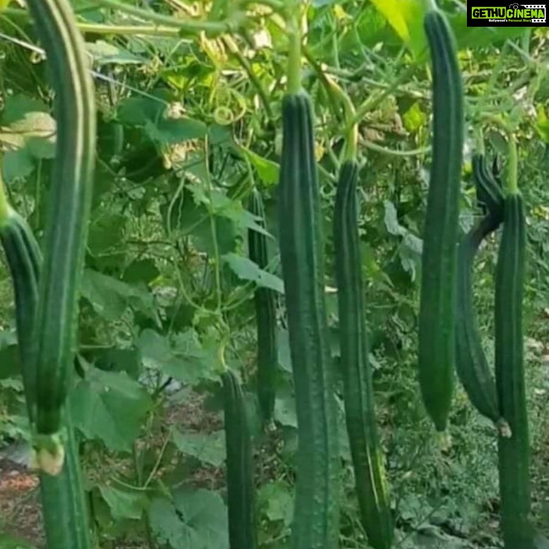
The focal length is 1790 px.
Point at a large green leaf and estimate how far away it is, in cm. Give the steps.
Location: (109, 408)
Edges: (82, 379), (137, 436)
Apparent size = √((137 − 82)² + (436 − 379)²) = 79 px
Real size ≈ 9.3 cm
Depth = focal length × real size ÷ apparent size = 1790 × 9.3 ÷ 79 = 210.7 cm
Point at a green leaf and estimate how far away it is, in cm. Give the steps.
Location: (158, 121)
Edges: (118, 107), (203, 137)
Apparent size = √((203 − 118)² + (137 − 107)²) = 90 px
Real size ≈ 10.8 cm
Depth = focal length × real size ÷ apparent size = 1790 × 10.8 ÷ 90 = 214.8 cm
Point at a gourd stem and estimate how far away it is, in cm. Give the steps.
Location: (348, 120)
Edges: (327, 75), (355, 158)
Apparent size = √((355 − 327)² + (158 − 75)²) = 88 px
Real size ≈ 9.0 cm
Depth = focal length × real size ÷ apparent size = 1790 × 9.0 ÷ 88 = 183.1 cm
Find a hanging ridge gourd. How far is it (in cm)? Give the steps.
Location: (307, 316)
Edges: (292, 6), (321, 546)
Apparent size = √((321 − 292)² + (546 − 6)²) = 541 px
Real size ≈ 49.0 cm
Depth = focal length × real size ÷ apparent size = 1790 × 49.0 ÷ 541 = 162.1 cm
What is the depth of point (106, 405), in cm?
210.5
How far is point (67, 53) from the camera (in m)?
1.317
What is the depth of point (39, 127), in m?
2.026
